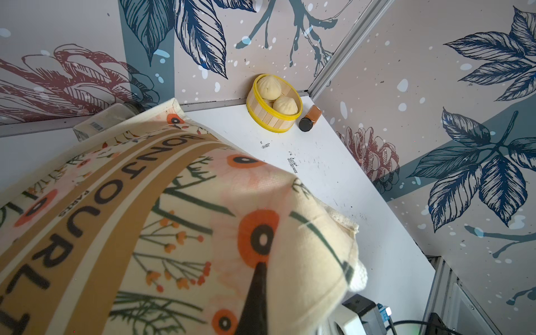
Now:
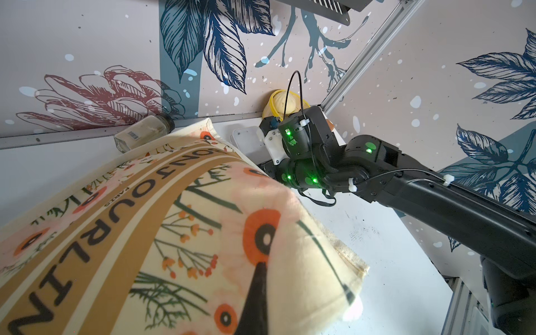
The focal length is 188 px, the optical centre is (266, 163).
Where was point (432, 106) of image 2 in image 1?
[418, 89]
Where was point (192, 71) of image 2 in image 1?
[164, 52]
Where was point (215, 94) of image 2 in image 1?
[192, 79]
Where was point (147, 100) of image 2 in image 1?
[113, 86]
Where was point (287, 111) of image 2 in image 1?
[272, 97]
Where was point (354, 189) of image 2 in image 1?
moved
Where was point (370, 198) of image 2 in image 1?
moved
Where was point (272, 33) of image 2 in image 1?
[253, 10]
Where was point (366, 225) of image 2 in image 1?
[354, 212]
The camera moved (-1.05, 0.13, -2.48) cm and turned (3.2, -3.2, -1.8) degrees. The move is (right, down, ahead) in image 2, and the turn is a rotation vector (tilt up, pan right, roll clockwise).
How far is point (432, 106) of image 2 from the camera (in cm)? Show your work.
Match in image 1: (418, 89)
Lens distortion: small
Without the rotation = (418, 89) rotated by (-3.2, 3.2, 1.8) degrees = (435, 103)
Disparity in x = 435 - 432 = 3 px, too small to triangulate
Depth ≈ 57.3 cm
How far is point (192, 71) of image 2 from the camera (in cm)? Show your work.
Match in image 1: (164, 52)
Lens distortion: small, but non-square pixels can throw off triangulation
Depth ≈ 41.8 cm
